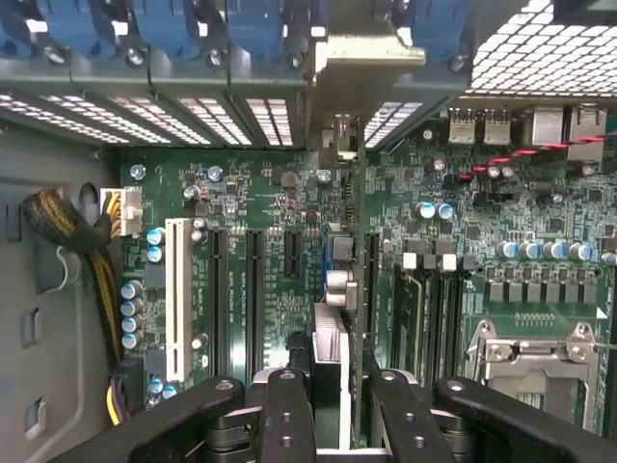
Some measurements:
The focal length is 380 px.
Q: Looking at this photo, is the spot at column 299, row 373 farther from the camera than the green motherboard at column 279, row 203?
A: No
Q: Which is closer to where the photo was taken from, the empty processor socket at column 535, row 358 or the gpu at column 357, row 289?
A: The gpu
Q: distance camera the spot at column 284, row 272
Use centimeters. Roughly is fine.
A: About 20 cm
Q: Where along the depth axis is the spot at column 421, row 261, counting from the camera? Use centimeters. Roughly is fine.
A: About 20 cm
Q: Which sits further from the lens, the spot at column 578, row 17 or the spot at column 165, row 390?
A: The spot at column 165, row 390
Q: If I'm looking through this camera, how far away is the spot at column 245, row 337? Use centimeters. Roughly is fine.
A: About 21 cm
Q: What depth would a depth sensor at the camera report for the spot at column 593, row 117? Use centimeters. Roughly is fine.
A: About 18 cm
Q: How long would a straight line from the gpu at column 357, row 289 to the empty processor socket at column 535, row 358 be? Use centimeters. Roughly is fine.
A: About 15 cm
